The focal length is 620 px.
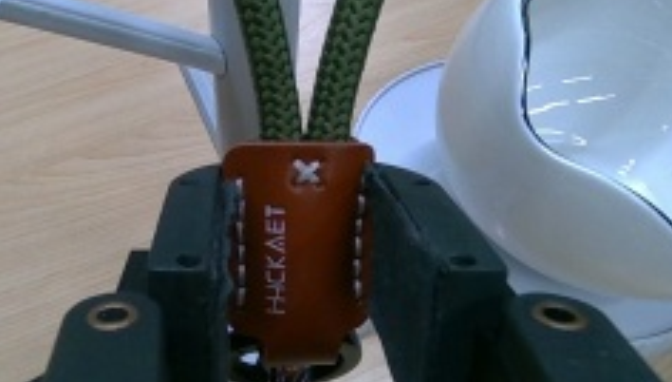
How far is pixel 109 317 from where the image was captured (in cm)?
6.9

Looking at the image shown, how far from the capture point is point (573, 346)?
0.233ft

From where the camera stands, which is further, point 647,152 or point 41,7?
point 647,152

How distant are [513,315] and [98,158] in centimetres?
25.4

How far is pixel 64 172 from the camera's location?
27.9cm

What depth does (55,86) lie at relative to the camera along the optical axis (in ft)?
1.039

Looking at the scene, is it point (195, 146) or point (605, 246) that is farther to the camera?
point (195, 146)

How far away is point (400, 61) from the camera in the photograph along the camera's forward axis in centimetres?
36.2

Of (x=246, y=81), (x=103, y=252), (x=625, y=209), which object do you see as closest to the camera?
(x=246, y=81)

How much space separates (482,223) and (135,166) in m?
0.159

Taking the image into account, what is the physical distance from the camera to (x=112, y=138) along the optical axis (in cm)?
29.8

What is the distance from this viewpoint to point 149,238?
0.859 feet

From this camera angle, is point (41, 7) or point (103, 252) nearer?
point (41, 7)

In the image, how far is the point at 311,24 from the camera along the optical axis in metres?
0.377

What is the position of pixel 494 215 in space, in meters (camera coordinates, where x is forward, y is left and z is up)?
(0.227, -0.054, -0.008)

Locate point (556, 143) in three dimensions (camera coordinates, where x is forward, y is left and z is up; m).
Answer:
(0.279, -0.091, 0.020)

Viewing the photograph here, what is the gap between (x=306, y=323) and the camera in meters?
0.097

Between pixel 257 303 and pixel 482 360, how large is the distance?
34 mm

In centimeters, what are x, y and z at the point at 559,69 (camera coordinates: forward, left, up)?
(27.7, -9.2, 5.1)

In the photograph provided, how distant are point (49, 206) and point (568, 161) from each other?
211 millimetres

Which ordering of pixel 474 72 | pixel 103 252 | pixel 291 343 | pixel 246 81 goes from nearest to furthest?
pixel 291 343 < pixel 246 81 < pixel 474 72 < pixel 103 252

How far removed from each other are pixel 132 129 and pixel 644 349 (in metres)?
0.244

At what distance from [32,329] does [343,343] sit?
176mm
